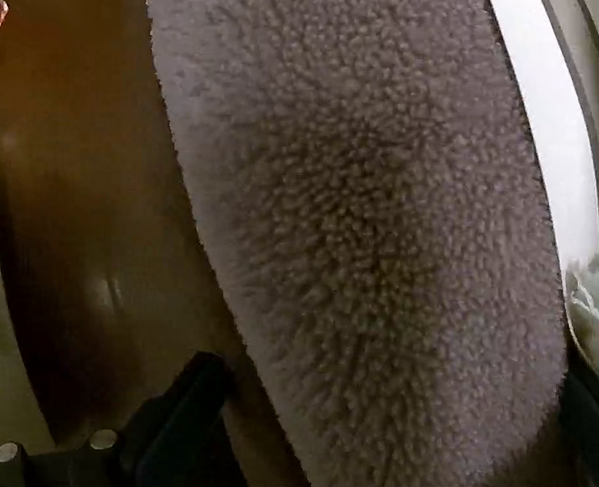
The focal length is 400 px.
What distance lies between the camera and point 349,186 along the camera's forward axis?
7.4 cm

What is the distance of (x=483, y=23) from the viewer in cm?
7.5

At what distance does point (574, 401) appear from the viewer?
0.074m

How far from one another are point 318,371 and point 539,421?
57 millimetres

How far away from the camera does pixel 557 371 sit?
0.079 meters

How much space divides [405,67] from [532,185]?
3.9 cm

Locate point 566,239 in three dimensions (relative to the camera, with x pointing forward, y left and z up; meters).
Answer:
(0.079, -0.063, 0.001)

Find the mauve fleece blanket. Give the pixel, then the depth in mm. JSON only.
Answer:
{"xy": [355, 164], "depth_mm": 74}

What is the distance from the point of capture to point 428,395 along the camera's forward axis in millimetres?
75

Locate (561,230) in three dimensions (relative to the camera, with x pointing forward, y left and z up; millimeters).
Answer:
(79, -61, 3)

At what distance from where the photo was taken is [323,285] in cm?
7.6

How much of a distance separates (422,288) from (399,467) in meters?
0.041

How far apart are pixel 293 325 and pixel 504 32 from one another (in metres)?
0.084

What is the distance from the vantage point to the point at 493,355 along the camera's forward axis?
0.251ft

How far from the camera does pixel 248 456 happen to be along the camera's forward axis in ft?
0.343
